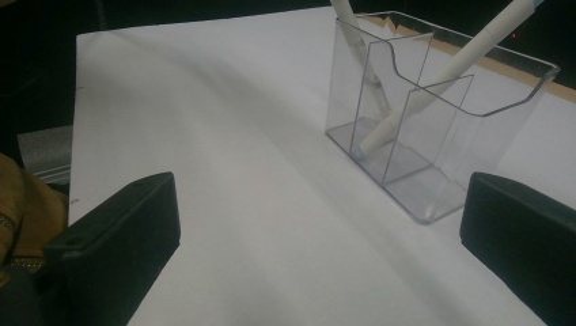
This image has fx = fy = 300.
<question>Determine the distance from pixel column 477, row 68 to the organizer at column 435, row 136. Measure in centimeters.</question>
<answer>7 centimeters</answer>
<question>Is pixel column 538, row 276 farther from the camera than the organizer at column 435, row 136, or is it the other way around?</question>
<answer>the organizer at column 435, row 136</answer>
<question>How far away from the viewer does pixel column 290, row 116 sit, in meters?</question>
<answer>0.30 meters</answer>
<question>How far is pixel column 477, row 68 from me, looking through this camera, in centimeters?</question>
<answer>19 centimeters</answer>
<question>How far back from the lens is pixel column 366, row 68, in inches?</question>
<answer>8 inches</answer>
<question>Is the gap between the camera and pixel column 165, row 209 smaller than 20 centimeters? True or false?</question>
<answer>true</answer>
